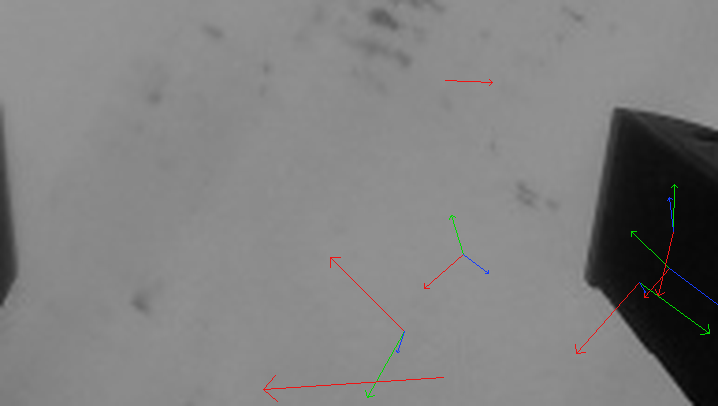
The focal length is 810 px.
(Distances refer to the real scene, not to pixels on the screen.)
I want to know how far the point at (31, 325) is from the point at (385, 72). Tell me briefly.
roughly 161 millimeters
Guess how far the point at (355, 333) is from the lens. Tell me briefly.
304 millimeters or so.
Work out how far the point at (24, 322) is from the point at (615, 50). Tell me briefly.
Roughly 236 millimeters in a straight line.
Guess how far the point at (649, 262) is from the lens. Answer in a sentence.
It's 102 millimeters away.
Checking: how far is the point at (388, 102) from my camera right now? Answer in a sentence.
That's 292 millimeters.
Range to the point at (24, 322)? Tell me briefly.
About 293 millimeters.
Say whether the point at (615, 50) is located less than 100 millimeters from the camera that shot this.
No
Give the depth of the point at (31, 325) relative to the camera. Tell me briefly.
Estimated at 294 millimeters.
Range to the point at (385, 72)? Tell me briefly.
Approximately 291 millimeters.
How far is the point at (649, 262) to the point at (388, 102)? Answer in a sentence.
It comes to 197 millimeters.
